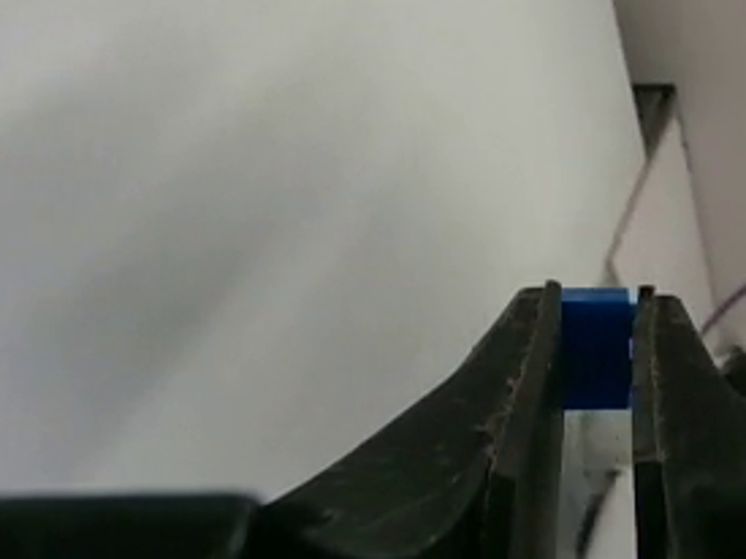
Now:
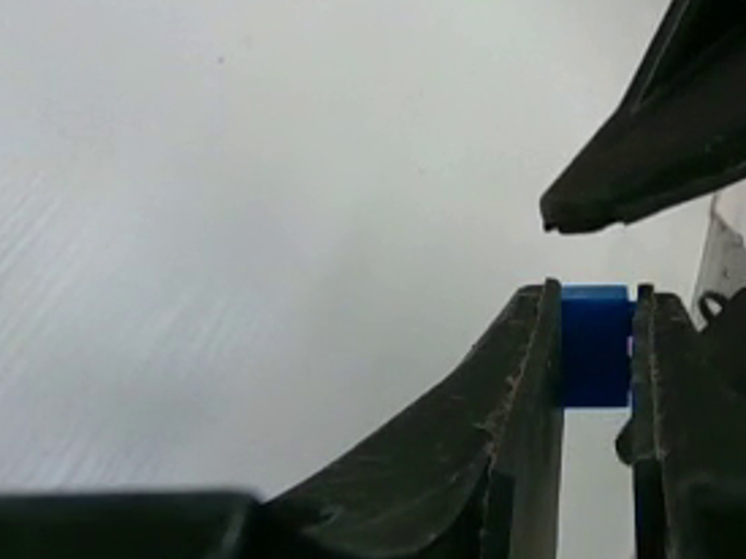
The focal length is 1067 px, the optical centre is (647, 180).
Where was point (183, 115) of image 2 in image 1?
[226, 36]
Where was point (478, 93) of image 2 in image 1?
[462, 91]
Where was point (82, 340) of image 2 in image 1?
[87, 241]
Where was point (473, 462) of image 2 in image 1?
on the gripper
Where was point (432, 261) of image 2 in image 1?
[389, 245]
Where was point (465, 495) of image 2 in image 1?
on the gripper
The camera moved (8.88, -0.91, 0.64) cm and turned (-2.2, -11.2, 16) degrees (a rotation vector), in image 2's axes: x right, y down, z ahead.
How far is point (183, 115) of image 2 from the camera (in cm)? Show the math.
Same point in image 1: (226, 36)
Lens distortion: small
Without the rotation = (226, 36) rotated by (2.2, 11.2, -16) degrees = (422, 91)
Shift in x = 422 - 183 = 239 px
Pixels from centre = 422 - 647 = -225 px
Depth = (focal length · move right - pixels from centre · move ahead) / shift = (1067 · 8.88 - (-225) · 0.64) / 239 = (9474.96 - (-144)) / 239 = 9618.96 / 239 = 40.2 cm
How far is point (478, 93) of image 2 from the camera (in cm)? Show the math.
Same point in image 1: (462, 91)
Lens distortion: small
Without the rotation = (462, 91) rotated by (2.2, 11.2, -16) degrees = (647, 77)
Shift in x = 647 - 478 = 169 px
Pixels from centre = 647 - 647 = 0 px
Depth = (focal length · move right - pixels from centre · move ahead) / shift = (1067 · 8.88 - 0 · 0.64) / 169 = (9474.96 - 0) / 169 = 9474.96 / 169 = 56.1 cm
